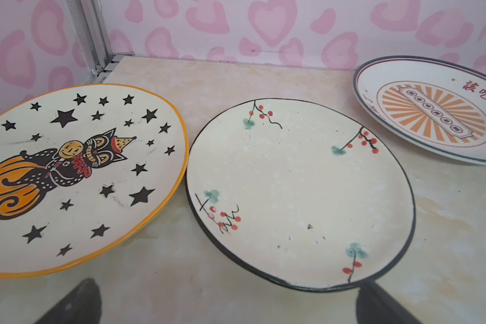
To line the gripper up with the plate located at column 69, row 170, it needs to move 14.7 centimetres left.
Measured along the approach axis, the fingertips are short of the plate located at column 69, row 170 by 16.0 centimetres.
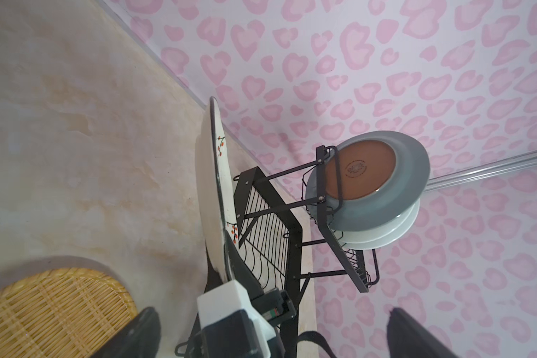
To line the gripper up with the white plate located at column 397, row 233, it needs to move 22.0 centimetres right.
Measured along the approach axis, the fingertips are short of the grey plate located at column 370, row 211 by 25.2 centimetres.
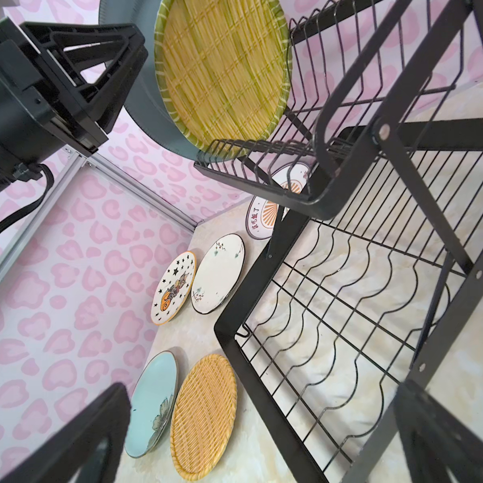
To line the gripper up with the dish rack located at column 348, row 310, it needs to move 12.3 centimetres right.
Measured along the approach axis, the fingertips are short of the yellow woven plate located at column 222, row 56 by 31.2 centimetres.
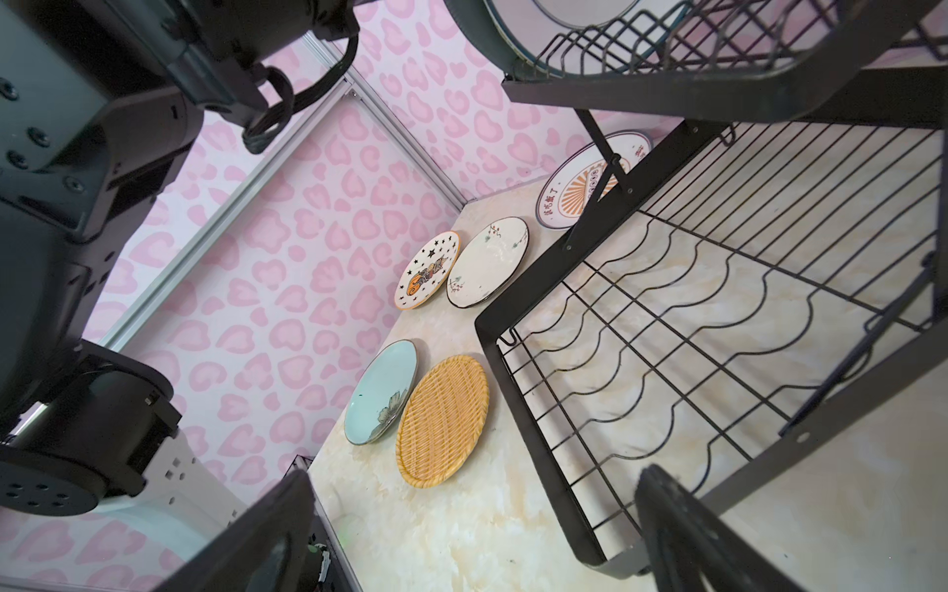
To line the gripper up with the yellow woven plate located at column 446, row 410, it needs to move 3.3 centimetres left.
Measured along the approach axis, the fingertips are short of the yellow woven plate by 30.5 centimetres.
